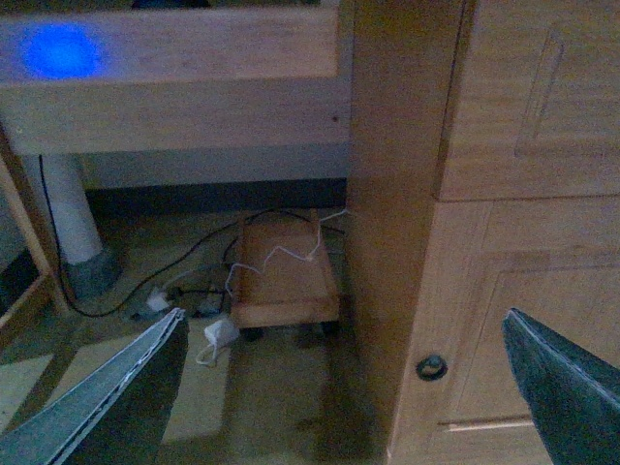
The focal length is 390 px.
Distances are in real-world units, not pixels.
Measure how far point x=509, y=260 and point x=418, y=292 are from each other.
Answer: 10.2cm
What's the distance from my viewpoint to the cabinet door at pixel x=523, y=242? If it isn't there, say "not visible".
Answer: 40.9cm
